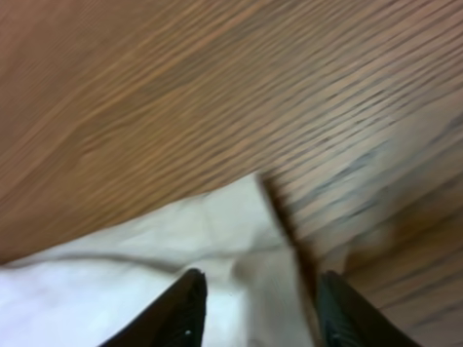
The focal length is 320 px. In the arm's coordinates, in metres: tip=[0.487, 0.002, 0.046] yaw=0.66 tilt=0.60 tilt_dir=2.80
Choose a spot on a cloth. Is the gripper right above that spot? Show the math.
Cloth: pixel (60, 298)
Going straight down, the gripper lands at: (300, 253)
Error right in the image ≈ -0.155 m
Error up in the image ≈ -0.042 m
Image right, in the arm's axes = (cos(yaw), sin(yaw)) = (cos(0.66), sin(0.66)) = (0.790, 0.613)
Image up, in the arm's axes = (-sin(yaw), cos(yaw)) = (-0.613, 0.790)
Move = error right × image right + error up × image up = -0.155 × (0.790, 0.613) + (-0.042) × (-0.613, 0.790) = (-0.097, -0.128) m
Target = tip + move = (0.487, 0.002) + (-0.097, -0.128) = (0.390, -0.126) m
Length of the move = √((-0.097)² + (-0.128)²) = 0.161 m
Lined up (within 0.02 m)? 0.161 ≥ 0.02, so no
